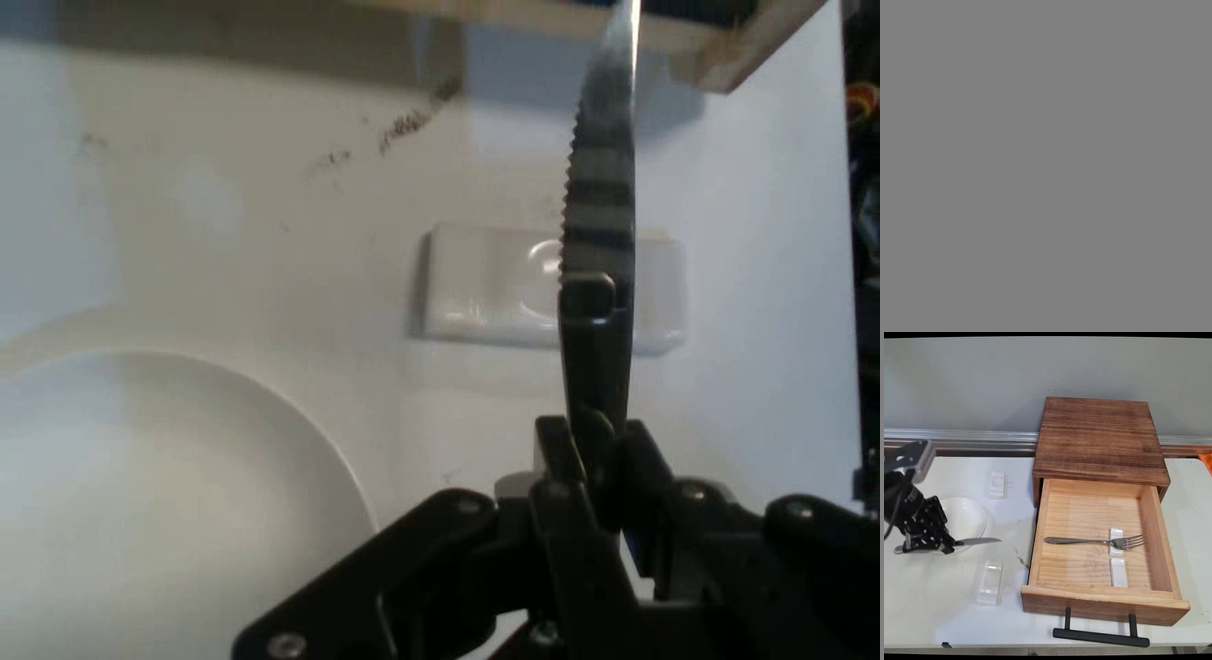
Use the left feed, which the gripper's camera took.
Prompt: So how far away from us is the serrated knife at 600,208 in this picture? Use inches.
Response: 6.7 in

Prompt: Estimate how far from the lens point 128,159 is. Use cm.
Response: 34.0 cm

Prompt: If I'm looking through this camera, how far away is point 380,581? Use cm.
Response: 11.5 cm

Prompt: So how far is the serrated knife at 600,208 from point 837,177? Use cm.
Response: 24.5 cm

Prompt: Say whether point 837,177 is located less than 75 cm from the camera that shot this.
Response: yes

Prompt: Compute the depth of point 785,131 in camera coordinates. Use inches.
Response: 14.5 in

